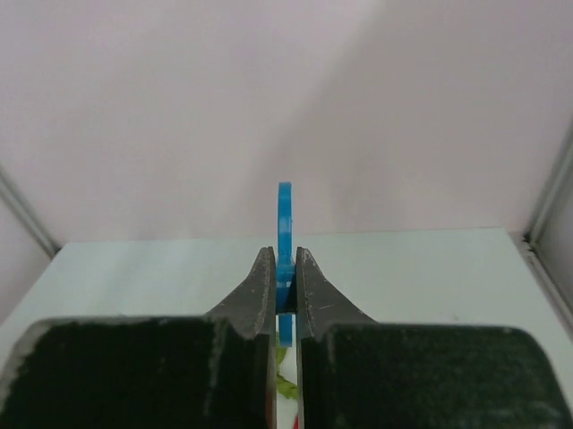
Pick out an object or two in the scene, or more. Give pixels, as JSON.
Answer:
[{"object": "brush", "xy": [285, 223]}]

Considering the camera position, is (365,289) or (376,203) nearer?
(365,289)

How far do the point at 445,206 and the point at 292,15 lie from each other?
50.0 cm

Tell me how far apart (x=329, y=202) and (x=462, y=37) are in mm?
391

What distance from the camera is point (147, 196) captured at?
813 millimetres

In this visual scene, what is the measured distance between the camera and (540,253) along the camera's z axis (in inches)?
29.36

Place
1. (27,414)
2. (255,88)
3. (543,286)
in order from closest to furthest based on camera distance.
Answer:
(27,414) → (255,88) → (543,286)

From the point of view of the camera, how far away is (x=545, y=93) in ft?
1.949

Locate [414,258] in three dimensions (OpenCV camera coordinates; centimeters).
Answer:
(27.2, 9.6, 74.6)

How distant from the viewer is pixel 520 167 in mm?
688

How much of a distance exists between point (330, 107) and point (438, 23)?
0.212 meters

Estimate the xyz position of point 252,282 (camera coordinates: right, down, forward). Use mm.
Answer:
(-10, 20, 103)

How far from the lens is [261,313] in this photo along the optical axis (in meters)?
0.081

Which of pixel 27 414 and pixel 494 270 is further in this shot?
pixel 494 270

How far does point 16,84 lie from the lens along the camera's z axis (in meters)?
0.661

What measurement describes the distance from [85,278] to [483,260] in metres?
0.894

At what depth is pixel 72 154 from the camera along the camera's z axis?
752mm

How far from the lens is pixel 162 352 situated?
0.108 ft
